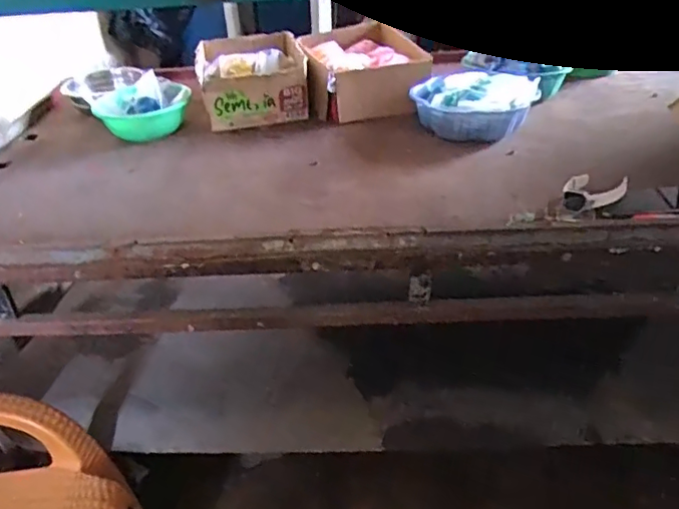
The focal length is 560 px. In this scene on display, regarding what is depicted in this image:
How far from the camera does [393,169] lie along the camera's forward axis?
3.949 feet

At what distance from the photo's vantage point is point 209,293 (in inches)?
61.91

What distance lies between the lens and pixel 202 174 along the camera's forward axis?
1242mm

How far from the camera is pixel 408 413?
123.4cm

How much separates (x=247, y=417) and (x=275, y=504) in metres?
0.203

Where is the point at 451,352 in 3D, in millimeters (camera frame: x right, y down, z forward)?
(241, 211, 1234)

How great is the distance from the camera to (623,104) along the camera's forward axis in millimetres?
1405

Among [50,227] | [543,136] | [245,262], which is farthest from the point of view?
[543,136]

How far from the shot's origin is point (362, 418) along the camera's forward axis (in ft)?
4.125

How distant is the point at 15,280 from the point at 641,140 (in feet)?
4.032

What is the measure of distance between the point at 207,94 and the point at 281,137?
0.671 feet

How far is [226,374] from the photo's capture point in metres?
1.349

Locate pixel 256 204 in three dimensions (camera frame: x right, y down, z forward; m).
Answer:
(-0.172, -0.102, 1.153)

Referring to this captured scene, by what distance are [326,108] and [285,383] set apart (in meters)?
0.671

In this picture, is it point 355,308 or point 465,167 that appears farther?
point 465,167

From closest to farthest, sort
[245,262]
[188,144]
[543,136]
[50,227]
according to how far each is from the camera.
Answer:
1. [245,262]
2. [50,227]
3. [543,136]
4. [188,144]

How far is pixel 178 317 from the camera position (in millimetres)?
981

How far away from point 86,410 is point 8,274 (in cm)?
42.9

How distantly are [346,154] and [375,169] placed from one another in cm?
9.3

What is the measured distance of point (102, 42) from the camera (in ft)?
8.439

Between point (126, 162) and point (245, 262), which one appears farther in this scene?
point (126, 162)

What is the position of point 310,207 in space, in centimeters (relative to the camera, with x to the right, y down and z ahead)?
(-5.9, -9.3, 112.5)
